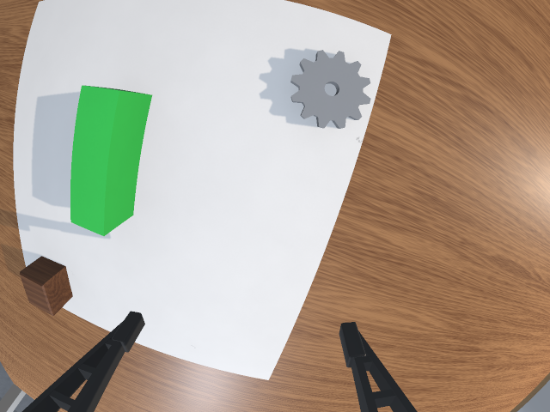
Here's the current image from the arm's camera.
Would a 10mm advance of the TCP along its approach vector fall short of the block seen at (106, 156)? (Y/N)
Y.
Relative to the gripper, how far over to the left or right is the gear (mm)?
Around 50mm right.
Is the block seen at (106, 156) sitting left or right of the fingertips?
Easy: left.
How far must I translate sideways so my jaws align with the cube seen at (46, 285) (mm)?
168mm left.
